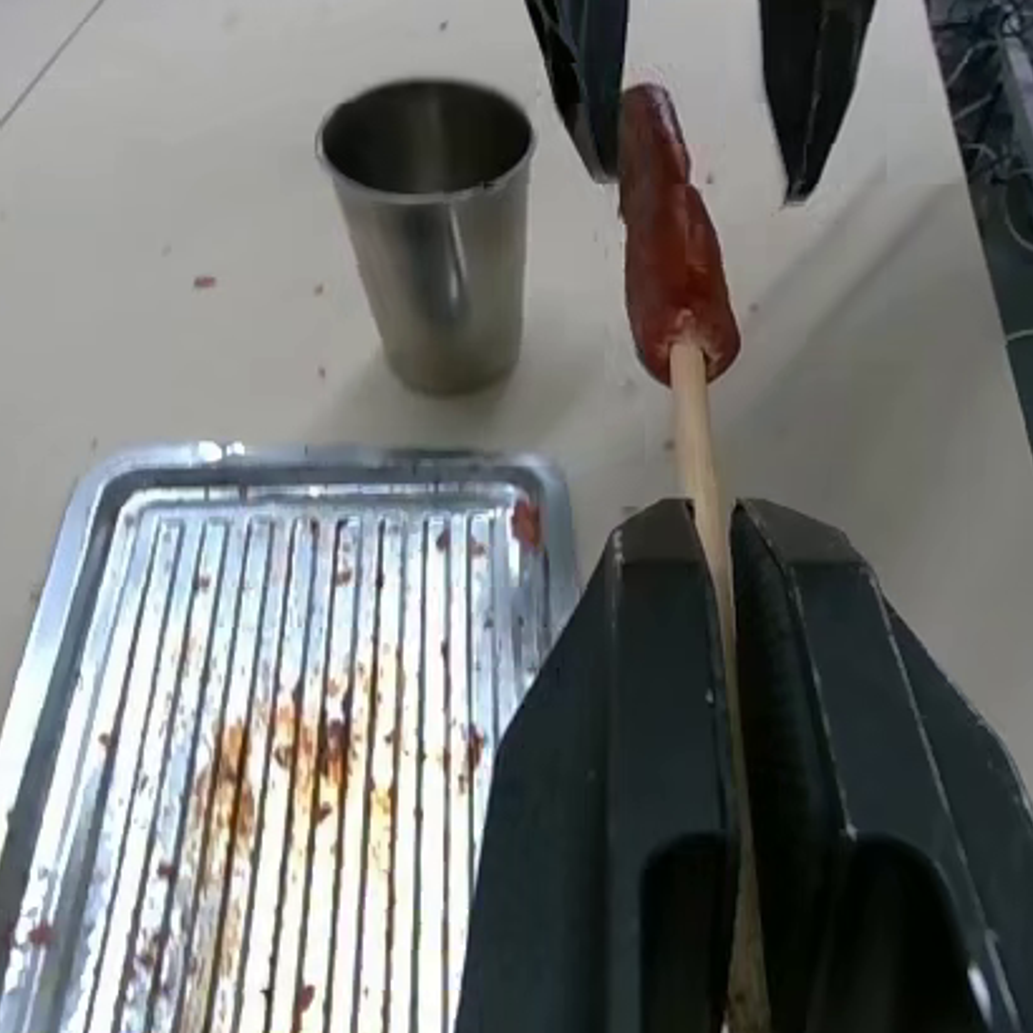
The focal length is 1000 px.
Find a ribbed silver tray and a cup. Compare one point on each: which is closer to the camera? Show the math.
Ribbed silver tray: pixel (283, 656), depth ≈ 25.7 cm
Cup: pixel (424, 157), depth ≈ 30.5 cm
Compare the depths: 25.7 < 30.5
Closer to the camera: ribbed silver tray
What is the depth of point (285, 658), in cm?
25.6
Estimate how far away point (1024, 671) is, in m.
0.254
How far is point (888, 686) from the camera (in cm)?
6.6
